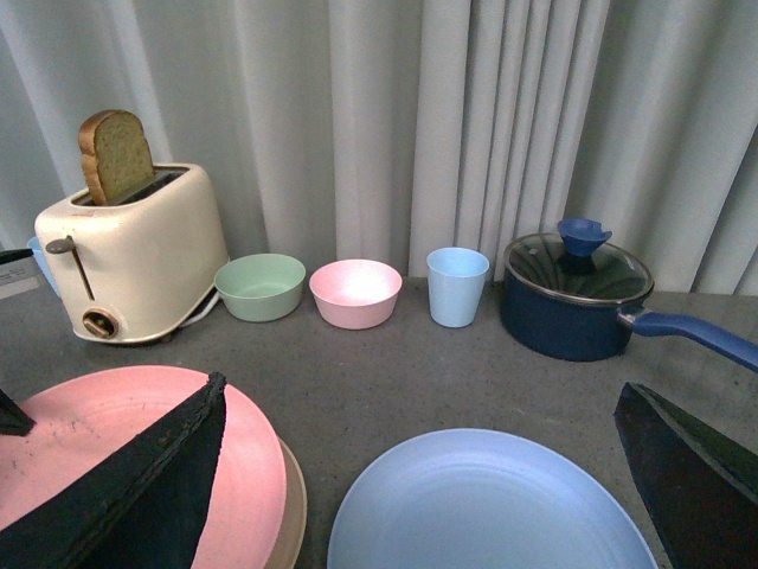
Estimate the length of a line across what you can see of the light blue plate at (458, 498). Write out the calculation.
Real span: about 20.8 cm
Opposite edges: (345, 499), (612, 499)
Span in pixels = 612 - 345 = 267 px
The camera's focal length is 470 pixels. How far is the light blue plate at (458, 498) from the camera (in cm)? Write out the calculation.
Depth = focal length * real span / span in pixels = 470 * 20.8 / 267 = 36.6 cm
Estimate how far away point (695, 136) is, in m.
0.578
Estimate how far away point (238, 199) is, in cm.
71.5
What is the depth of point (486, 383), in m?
0.513
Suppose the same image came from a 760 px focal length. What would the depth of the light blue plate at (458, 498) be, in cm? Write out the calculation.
Depth = focal length * real span / span in pixels = 760 * 20.8 / 267 = 59.2 cm
